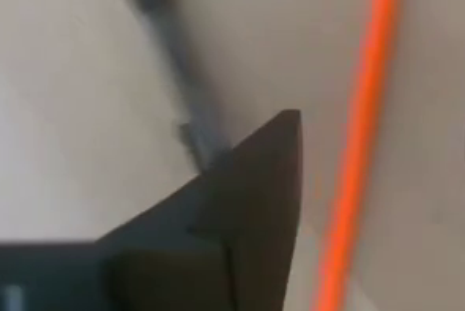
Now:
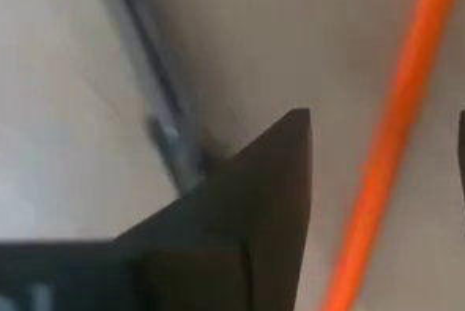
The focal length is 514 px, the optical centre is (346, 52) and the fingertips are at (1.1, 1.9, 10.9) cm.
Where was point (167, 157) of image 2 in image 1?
[193, 154]
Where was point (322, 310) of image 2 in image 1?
[316, 291]
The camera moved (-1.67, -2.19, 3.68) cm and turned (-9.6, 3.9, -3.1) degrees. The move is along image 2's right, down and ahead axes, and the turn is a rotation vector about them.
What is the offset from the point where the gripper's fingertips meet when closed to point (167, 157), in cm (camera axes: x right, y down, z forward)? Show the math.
In image 1: (193, 154)
Lens distortion: small
Without the rotation = (193, 154) rotated by (9.6, -3.9, 3.1) degrees = (154, 59)
Parallax in y = 59 - 157 = -98 px
Pixels from centre = 59 - 52 = 7 px
Depth = (focal length * move down - pixels from centre * move ahead) / parallax = (514 * (-2.19) - 7 * 3.68) / (-98) = (-1125.66 - 25.76) / (-98) = -1151.42 / (-98) = 11.7 cm
Right of the camera = (x - centre x) * depth / focal length = (167 - 346) * 11.7 / 514 = -4.1 cm
Down from the camera = (y - centre y) * depth / focal length = (157 - 52) * 11.7 / 514 = 2.4 cm
From the fingertips = (right, down, depth) - fingertips = (-4.1, 2.4, 11.7) - (1.1, 1.9, 10.9) = (-5.2, 0.5, 0.8) cm
Between the fingers? no
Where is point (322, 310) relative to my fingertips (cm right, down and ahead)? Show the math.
In image 1: (316, 291)
Lens distortion: small
Without the rotation = (316, 291) rotated by (9.6, -3.9, 3.1) degrees = (274, 191)
Parallax in y = 191 - 310 = -119 px
Pixels from centre = 191 - 52 = 139 px
Depth = (focal length * move down - pixels from centre * move ahead) / parallax = (514 * (-2.19) - 139 * 3.68) / (-119) = (-1125.66 - 511.52) / (-119) = -1637.18 / (-119) = 13.8 cm
Right of the camera = (x - centre x) * depth / focal length = (322 - 346) * 13.8 / 514 = -0.6 cm
Down from the camera = (y - centre y) * depth / focal length = (310 - 52) * 13.8 / 514 = 6.9 cm
From the fingertips = (right, down, depth) - fingertips = (-0.6, 6.9, 13.8) - (1.1, 1.9, 10.9) = (-1.7, 5.0, 2.9) cm
Between the fingers? no
